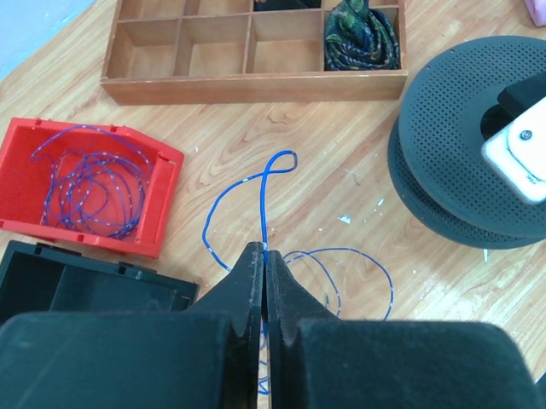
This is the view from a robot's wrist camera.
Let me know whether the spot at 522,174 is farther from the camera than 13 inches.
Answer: no
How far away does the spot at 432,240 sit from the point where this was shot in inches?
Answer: About 14.9 inches from the camera.
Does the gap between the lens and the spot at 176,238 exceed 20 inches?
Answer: no
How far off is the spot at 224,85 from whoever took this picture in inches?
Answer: It's 16.4 inches away.
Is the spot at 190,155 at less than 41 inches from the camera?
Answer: yes
